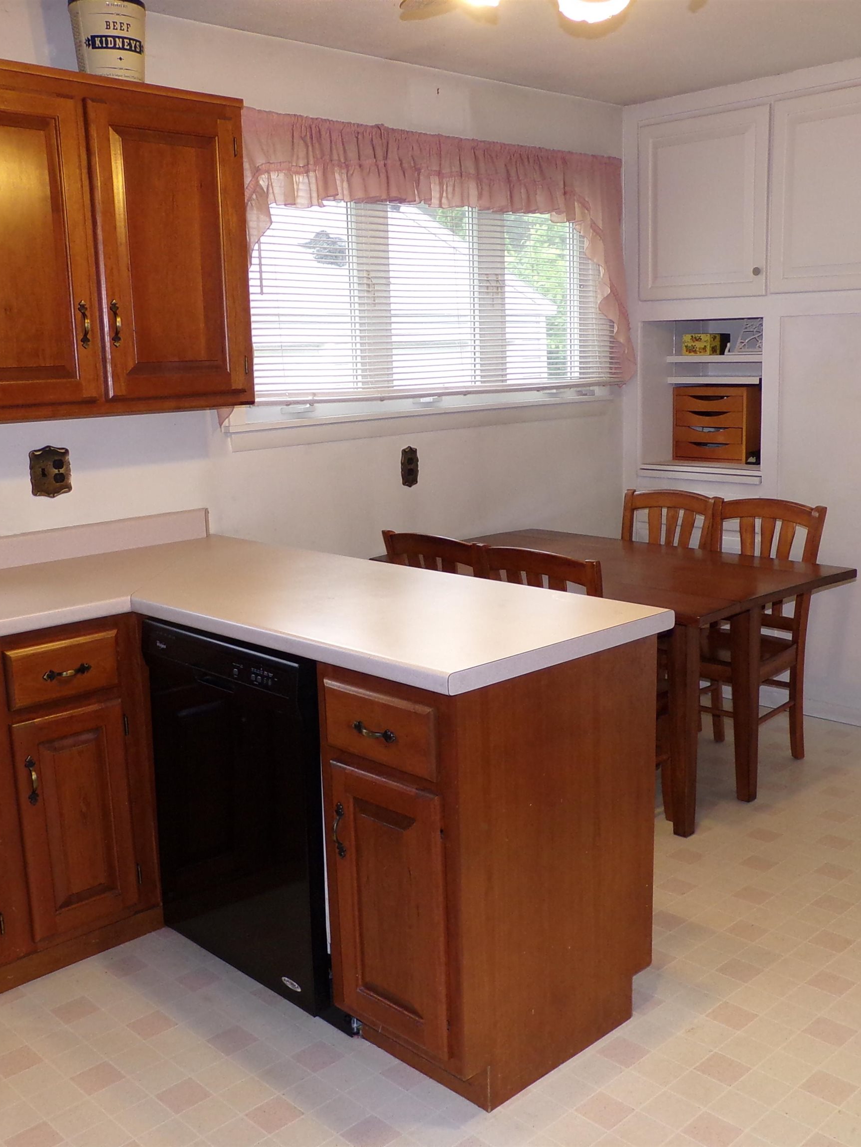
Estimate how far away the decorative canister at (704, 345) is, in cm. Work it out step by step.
Opposite edges: (680, 344), (728, 344)
Real span: about 21.0 cm
Span in pixels = 728 - 680 = 48 px
Focal length: about 1150 px
Distance from the camera = focal length * real span / span in pixels = 1150 * 21.0 / 48 = 503.1 cm
